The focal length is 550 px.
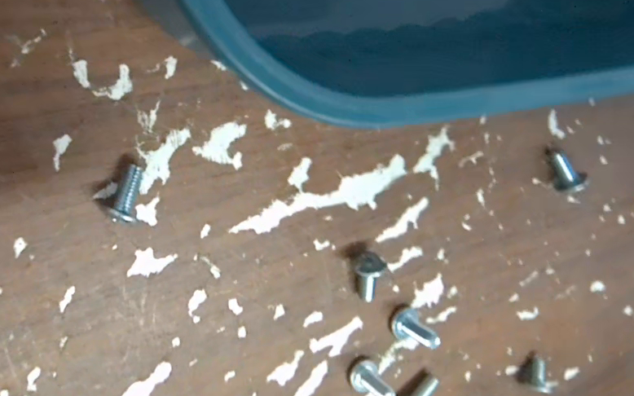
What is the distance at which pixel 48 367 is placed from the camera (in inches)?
5.88

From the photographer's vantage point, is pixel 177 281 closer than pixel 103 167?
No

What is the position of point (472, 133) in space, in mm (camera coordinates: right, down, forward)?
(52, -23, 224)

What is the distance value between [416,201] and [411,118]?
10.3 cm

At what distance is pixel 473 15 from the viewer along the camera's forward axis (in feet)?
0.68

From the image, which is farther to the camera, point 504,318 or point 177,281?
point 504,318

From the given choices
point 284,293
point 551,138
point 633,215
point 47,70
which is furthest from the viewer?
point 633,215

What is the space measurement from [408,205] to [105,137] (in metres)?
0.11

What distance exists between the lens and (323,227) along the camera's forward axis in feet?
0.64

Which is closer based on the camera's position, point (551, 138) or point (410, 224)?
point (410, 224)

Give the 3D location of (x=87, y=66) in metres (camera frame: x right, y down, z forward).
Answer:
(-0.061, -0.034, 0.138)

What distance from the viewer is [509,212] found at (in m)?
0.24

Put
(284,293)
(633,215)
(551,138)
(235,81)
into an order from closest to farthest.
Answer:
(235,81) < (284,293) < (551,138) < (633,215)

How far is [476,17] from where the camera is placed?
20.7 centimetres

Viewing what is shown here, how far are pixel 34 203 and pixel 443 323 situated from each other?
0.16 meters

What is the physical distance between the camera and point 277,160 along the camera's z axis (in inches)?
7.06

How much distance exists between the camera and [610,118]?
265 mm

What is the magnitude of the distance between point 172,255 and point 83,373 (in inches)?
1.70

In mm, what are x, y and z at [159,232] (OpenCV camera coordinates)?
(-47, 10, 161)

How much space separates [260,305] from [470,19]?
0.11 meters

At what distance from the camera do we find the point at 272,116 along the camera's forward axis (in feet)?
0.57

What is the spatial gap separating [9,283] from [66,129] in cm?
4.4

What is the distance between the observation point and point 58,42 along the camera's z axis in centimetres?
13.2
